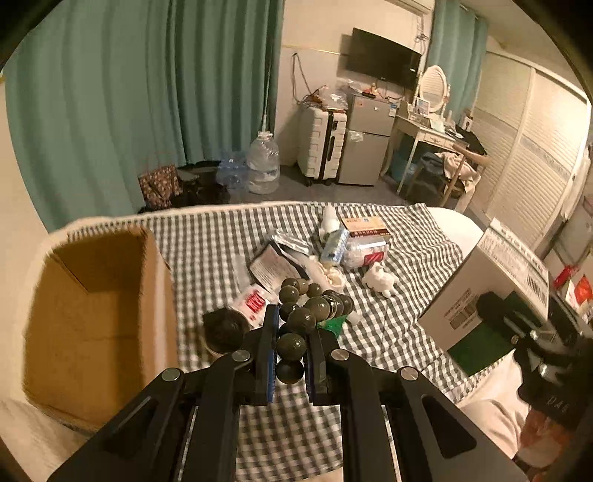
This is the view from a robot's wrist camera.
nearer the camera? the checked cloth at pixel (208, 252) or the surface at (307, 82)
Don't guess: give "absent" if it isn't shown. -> For the checked cloth at pixel (208, 252) versus the surface at (307, 82), closer to the camera is the checked cloth at pixel (208, 252).
